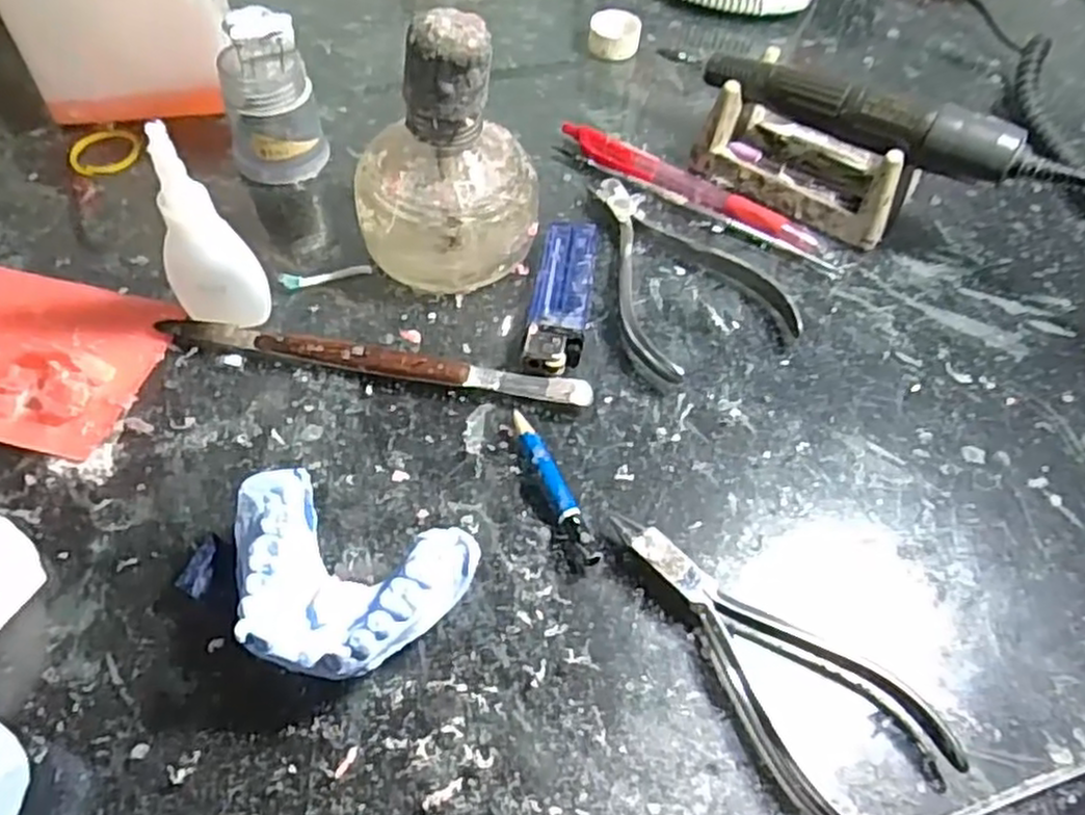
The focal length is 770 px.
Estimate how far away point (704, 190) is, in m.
0.367
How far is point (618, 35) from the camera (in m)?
0.441
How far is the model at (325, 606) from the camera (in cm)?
23.7
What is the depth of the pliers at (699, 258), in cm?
34.3
